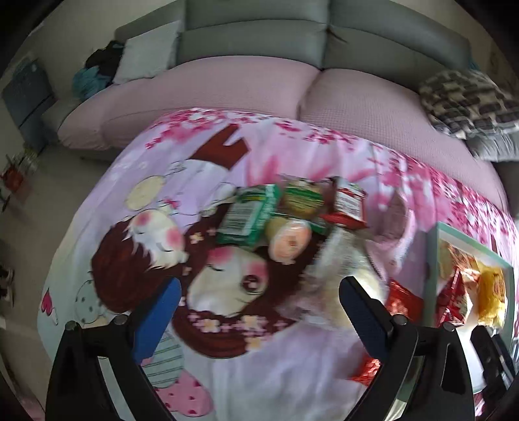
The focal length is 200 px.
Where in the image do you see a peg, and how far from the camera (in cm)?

I'd need a view that shows the peg, and this one doesn't.

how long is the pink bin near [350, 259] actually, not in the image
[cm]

I don't see any pink bin in this image.

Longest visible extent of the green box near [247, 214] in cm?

close to 7.3 centimeters

